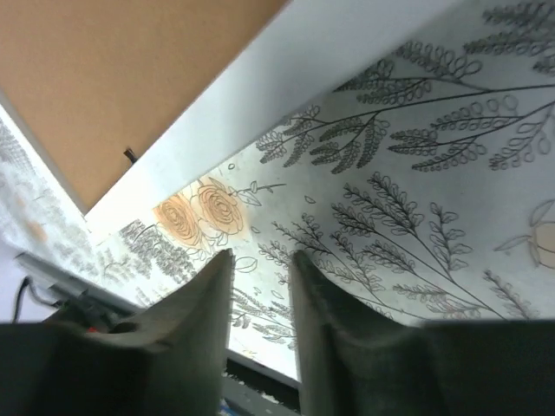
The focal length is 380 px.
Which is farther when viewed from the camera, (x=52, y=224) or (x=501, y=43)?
(x=52, y=224)

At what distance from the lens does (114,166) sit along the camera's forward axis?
0.162m

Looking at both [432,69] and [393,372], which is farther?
[432,69]

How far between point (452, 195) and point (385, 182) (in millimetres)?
18

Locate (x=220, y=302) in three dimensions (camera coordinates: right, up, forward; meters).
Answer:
(-0.016, -0.026, 0.101)

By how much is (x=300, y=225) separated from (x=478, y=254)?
0.060m

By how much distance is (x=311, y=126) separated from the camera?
114 mm

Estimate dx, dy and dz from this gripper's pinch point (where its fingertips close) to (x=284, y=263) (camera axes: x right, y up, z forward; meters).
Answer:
(0.009, -0.003, 0.011)

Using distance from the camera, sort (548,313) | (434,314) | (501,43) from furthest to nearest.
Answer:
(434,314)
(548,313)
(501,43)

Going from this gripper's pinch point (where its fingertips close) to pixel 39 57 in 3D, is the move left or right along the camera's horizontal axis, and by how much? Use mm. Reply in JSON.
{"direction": "left", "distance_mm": 93}

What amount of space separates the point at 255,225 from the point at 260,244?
0.034 ft

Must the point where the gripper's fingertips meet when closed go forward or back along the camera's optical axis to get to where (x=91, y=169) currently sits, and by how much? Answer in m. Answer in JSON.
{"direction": "forward", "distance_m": 0.030}

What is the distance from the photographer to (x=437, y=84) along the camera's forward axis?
0.285 feet

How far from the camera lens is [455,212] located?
0.331 ft

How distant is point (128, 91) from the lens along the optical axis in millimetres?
125

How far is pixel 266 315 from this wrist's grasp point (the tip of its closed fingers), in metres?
0.058

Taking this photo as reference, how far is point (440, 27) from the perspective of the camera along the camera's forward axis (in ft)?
0.265

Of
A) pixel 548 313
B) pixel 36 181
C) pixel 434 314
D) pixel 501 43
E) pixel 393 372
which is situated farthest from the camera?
pixel 36 181

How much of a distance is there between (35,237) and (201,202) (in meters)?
0.386

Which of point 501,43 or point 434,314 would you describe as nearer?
point 501,43

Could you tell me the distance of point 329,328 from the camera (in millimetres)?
73

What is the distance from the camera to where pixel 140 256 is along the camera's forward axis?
0.260 meters

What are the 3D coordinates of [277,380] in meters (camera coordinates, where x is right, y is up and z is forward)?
(0.000, -0.109, 0.235)

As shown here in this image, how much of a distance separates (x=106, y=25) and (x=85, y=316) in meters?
0.455

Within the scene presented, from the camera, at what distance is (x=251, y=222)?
0.159 metres

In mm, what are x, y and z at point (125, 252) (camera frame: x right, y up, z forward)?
(-115, -34, 277)

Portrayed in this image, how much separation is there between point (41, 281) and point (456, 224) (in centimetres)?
61.8
